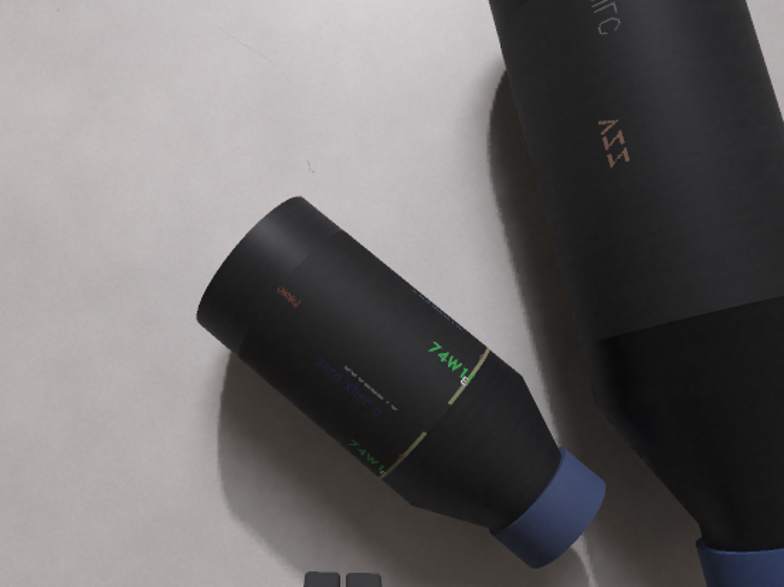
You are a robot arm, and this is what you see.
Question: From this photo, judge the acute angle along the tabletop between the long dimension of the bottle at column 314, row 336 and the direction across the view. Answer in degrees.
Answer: 39

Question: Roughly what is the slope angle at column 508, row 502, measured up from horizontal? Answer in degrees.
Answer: 33

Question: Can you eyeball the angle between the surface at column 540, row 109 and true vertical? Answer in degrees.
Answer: 17

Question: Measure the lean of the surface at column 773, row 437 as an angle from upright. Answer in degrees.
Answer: 63

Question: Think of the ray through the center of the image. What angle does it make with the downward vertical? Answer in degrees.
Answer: 10

